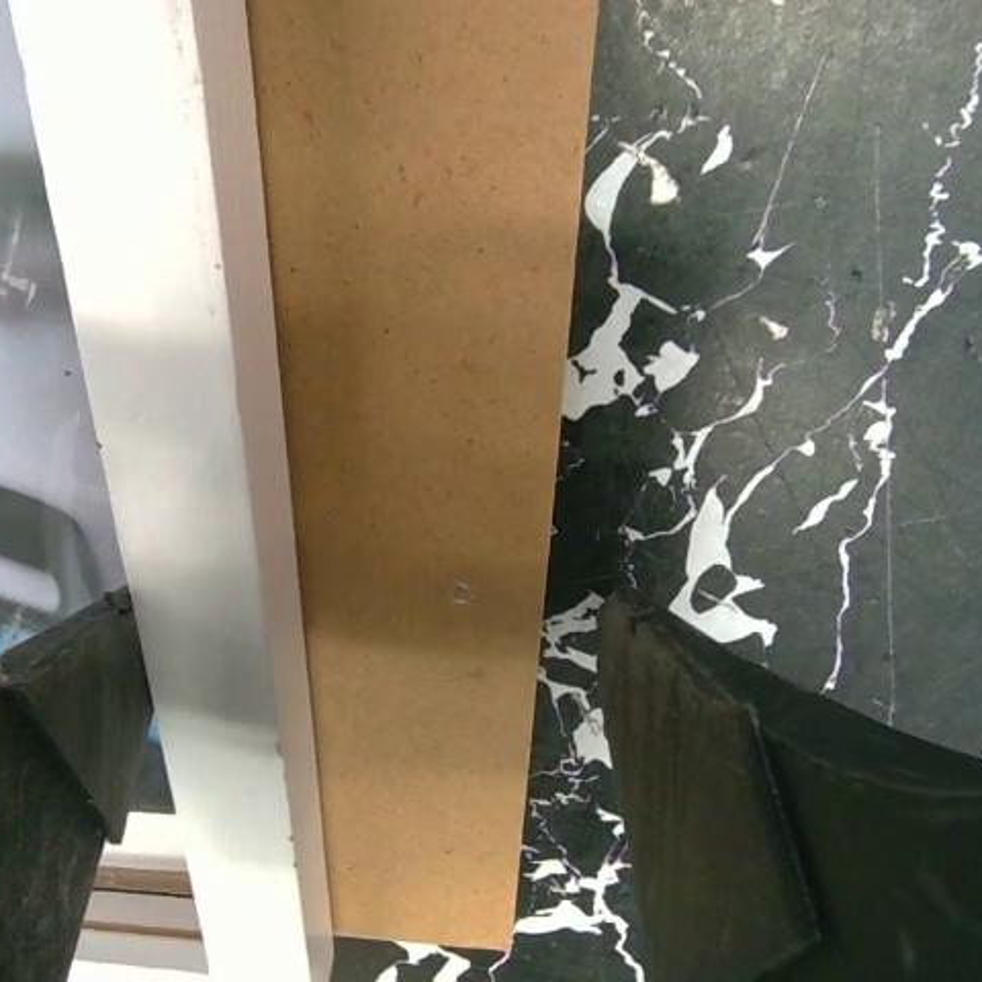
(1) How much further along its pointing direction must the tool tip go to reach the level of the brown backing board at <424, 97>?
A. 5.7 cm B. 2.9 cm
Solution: B
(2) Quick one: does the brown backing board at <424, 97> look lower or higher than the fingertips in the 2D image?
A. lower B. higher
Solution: B
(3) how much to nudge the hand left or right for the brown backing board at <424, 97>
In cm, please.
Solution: Right by 0.8 cm
